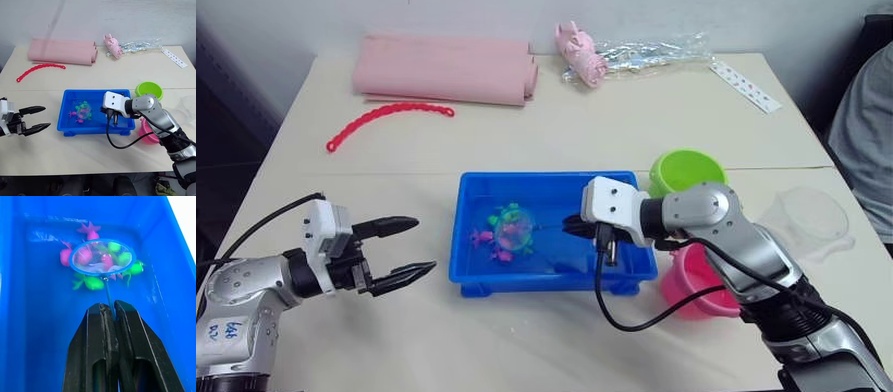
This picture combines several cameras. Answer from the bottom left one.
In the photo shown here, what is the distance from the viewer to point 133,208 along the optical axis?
21.9 centimetres

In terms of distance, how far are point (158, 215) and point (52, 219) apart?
0.470 feet

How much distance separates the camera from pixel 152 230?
226mm

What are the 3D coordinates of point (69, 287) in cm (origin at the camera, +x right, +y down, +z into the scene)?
(-3.5, -0.8, 19.6)

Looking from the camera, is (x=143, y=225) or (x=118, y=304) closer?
(x=118, y=304)

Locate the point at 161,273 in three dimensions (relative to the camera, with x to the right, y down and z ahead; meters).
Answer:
(0.086, -0.028, 0.216)

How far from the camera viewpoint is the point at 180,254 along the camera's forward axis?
187 millimetres

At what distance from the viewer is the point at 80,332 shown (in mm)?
67

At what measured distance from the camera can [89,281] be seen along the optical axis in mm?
190

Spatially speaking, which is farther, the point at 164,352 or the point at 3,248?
the point at 3,248

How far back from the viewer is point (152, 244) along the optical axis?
0.750ft

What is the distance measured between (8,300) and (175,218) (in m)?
0.208

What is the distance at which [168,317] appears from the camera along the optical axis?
20.7cm

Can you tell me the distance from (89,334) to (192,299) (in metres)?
0.155

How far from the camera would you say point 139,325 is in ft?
0.221

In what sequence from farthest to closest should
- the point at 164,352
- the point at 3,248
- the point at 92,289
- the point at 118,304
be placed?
the point at 92,289 → the point at 3,248 → the point at 118,304 → the point at 164,352

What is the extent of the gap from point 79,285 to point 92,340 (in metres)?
0.137

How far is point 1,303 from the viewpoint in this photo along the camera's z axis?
0.105 meters

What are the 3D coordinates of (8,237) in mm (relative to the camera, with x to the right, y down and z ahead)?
(-72, -45, 126)

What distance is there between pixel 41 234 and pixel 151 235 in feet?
0.508

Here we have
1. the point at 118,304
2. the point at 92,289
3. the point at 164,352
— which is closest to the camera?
the point at 164,352

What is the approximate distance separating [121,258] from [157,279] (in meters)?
0.074

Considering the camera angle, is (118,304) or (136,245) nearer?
(118,304)
